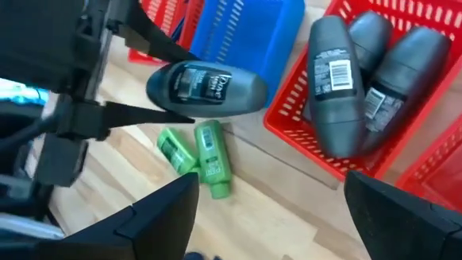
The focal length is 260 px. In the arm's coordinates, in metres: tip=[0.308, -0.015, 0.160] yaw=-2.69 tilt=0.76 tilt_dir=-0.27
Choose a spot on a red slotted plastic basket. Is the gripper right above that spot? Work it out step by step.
Red slotted plastic basket: at (444, 23)
Going straight down, the gripper lands at: (366, 178)
Gap right in the picture: about 0.068 m
Gap up in the picture: about 0.120 m
Picture right, in the arm's axes = (cos(yaw), sin(yaw)) = (cos(-2.69), sin(-2.69)) = (-0.900, -0.436)
Picture up, in the arm's axes = (-sin(yaw), cos(yaw)) = (0.436, -0.900)
Move = gap right * picture right + gap up * picture up = 0.068 * (-0.900, -0.436) + 0.120 * (0.436, -0.900) = (-0.009, -0.138) m
New position = tip + move = (0.308, -0.015) + (-0.009, -0.138) = (0.299, -0.153) m
Distance to move = sqrt((-0.009)^2 + (-0.138)^2) = 0.138 m
Lined up (within 0.02 m)? 0.138 >= 0.02, so no
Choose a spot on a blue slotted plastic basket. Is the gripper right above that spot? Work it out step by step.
Blue slotted plastic basket: at (250, 32)
Going straight down, the gripper lands at: (366, 178)
Gap right in the picture: about -0.130 m
Gap up in the picture: about 0.184 m
Picture right, in the arm's axes = (cos(yaw), sin(yaw)) = (cos(-2.69), sin(-2.69)) = (-0.900, -0.436)
Picture up, in the arm's axes = (-sin(yaw), cos(yaw)) = (0.436, -0.900)
Move = gap right * picture right + gap up * picture up = -0.130 * (-0.900, -0.436) + 0.184 * (0.436, -0.900) = (0.197, -0.109) m
New position = tip + move = (0.308, -0.015) + (0.197, -0.109) = (0.505, -0.124) m
Distance to move = sqrt(0.197^2 + (-0.109)^2) = 0.225 m
Lined up (within 0.02 m)? 0.225 >= 0.02, so no
